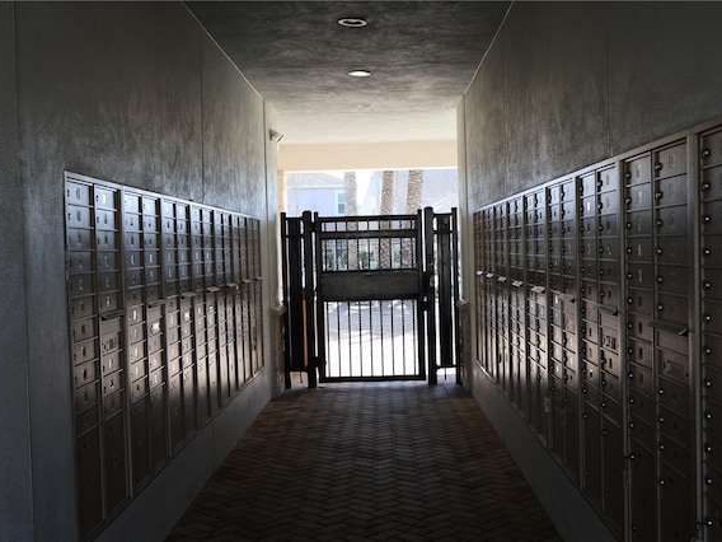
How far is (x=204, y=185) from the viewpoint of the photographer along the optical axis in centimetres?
546

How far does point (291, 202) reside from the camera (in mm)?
31619

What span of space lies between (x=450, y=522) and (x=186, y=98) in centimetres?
288

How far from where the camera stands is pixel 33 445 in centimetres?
264

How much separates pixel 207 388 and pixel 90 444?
2170mm

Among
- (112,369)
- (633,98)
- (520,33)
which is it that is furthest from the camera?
(520,33)

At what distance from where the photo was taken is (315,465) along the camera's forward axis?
18.8 feet

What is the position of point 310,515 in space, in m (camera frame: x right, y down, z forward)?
(-0.28, 1.36, 4.60)

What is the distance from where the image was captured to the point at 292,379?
9.62 meters

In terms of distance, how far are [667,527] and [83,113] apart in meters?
2.53

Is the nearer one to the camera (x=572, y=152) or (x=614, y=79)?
(x=614, y=79)

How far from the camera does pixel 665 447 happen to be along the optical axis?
8.20 feet

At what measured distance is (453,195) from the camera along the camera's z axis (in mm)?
32468

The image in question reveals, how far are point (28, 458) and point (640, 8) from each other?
239 centimetres

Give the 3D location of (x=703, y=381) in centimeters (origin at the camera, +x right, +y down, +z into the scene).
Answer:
(90, 29, 216)

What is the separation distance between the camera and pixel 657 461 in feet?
8.42

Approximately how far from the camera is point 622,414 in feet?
9.63

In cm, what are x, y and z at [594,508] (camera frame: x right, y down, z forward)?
(96, 97, 340)

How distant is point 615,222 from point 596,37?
2.55 ft

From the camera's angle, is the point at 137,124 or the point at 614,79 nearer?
the point at 614,79

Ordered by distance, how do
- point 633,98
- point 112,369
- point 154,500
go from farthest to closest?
point 154,500 > point 112,369 > point 633,98

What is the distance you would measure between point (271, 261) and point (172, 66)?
13.6 feet

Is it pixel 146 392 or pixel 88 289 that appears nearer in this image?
pixel 88 289
